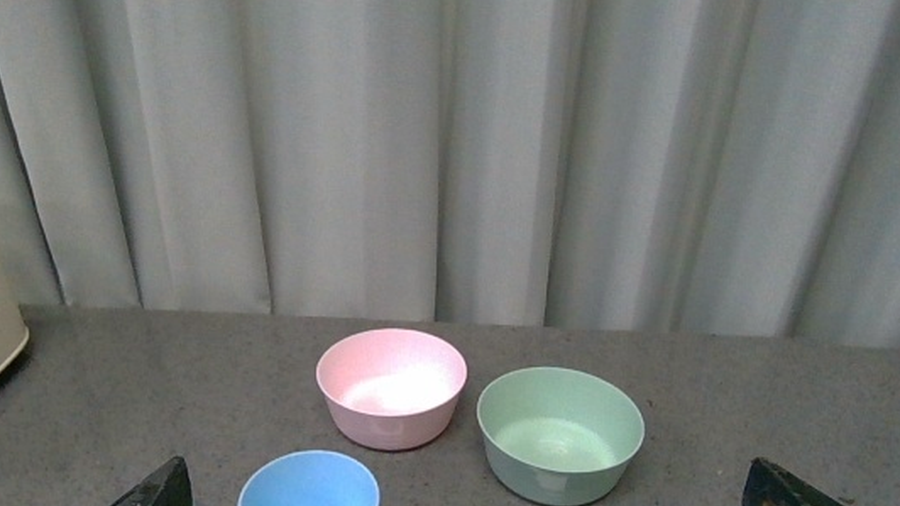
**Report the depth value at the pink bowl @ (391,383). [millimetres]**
The depth is 586 millimetres.

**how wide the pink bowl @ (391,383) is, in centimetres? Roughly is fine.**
My estimate is 11 centimetres.

